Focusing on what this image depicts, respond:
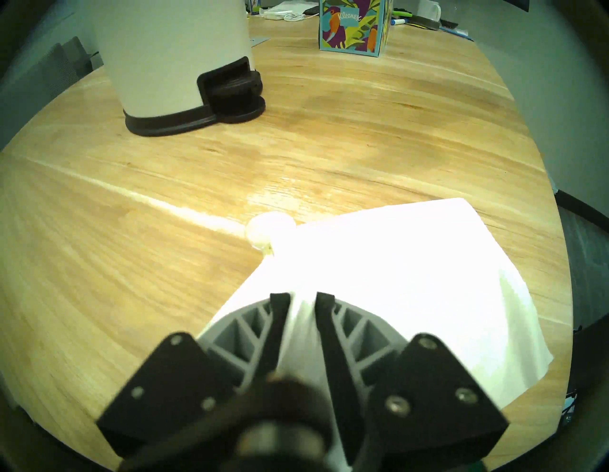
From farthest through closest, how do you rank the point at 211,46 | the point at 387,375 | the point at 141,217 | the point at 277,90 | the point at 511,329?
the point at 277,90 > the point at 211,46 > the point at 141,217 > the point at 511,329 > the point at 387,375

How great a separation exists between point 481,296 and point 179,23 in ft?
0.996

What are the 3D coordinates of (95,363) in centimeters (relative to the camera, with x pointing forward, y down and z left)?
(10.3, 7.2, 11.6)

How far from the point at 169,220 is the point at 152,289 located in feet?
0.176

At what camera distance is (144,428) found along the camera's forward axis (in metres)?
0.041

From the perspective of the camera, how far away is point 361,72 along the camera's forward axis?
0.320m

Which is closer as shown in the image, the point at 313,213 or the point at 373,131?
the point at 313,213

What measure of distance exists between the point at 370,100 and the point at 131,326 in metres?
0.312

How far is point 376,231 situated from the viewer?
149mm

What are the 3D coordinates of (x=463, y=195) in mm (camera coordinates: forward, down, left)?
(167, -30, -124)

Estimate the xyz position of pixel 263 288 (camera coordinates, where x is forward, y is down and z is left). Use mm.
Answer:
(128, 30, 22)

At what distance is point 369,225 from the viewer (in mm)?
152

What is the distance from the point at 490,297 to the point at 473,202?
0.077m

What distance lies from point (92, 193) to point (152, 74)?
0.124 m

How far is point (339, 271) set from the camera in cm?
13.3

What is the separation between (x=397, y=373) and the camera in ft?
0.197

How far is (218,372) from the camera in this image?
61 mm

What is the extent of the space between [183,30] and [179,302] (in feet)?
0.730

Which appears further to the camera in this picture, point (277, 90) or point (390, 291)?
point (277, 90)

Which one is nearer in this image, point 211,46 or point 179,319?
point 179,319

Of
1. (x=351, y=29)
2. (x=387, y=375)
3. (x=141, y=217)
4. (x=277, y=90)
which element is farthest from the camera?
(x=351, y=29)

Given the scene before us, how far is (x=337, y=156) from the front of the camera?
7.77 inches

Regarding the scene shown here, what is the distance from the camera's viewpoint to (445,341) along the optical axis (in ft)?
0.361
